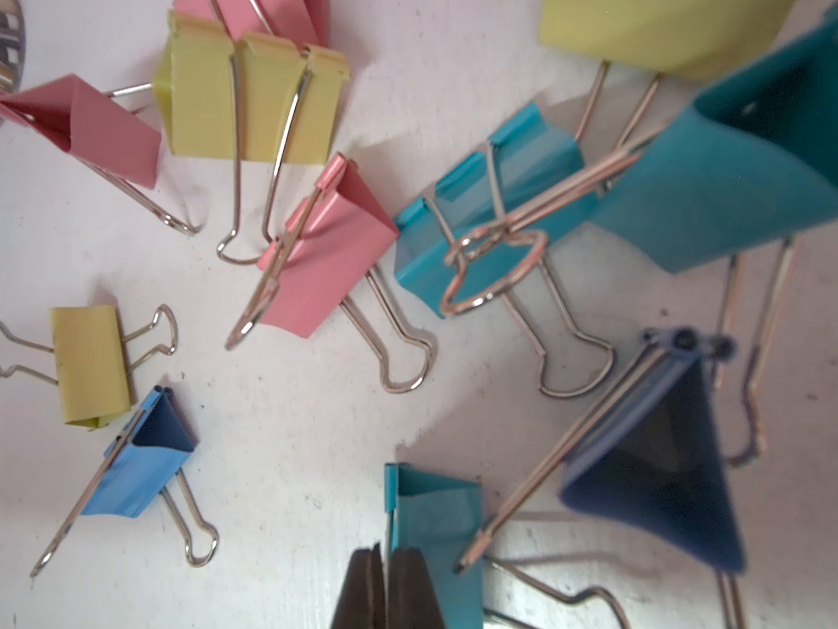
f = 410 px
Would you say the pink clip at (65, 109) is wider than 4 centimetres? Answer yes or no.
No
